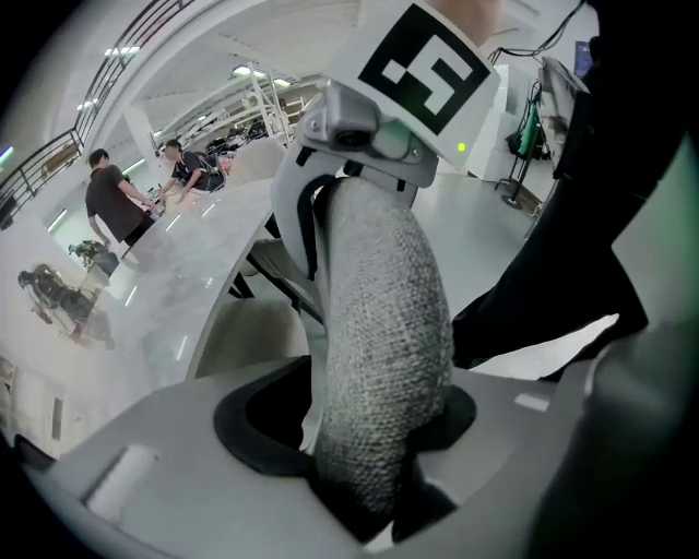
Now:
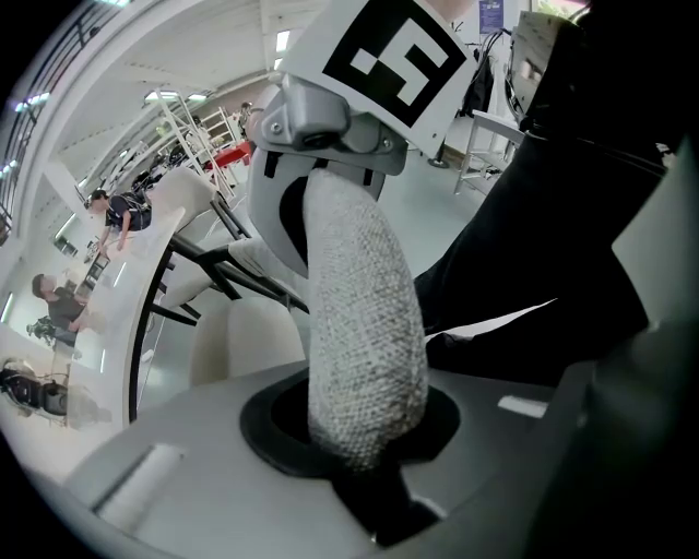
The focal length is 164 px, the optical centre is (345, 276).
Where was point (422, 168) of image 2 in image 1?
[494, 204]
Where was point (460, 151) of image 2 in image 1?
[535, 195]
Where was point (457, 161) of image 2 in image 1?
[529, 203]
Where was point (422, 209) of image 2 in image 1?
[491, 246]
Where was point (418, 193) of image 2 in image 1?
[489, 229]
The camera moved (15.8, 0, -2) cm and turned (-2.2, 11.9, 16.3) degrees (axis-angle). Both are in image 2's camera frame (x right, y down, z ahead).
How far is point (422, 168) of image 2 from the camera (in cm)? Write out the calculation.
In image 1: (494, 204)
Lens distortion: too large to triangulate
Depth by eye ≈ 166.0 cm
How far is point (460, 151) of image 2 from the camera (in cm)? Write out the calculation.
In image 1: (535, 195)
Lens distortion: too large to triangulate
Depth by eye ≈ 167.2 cm
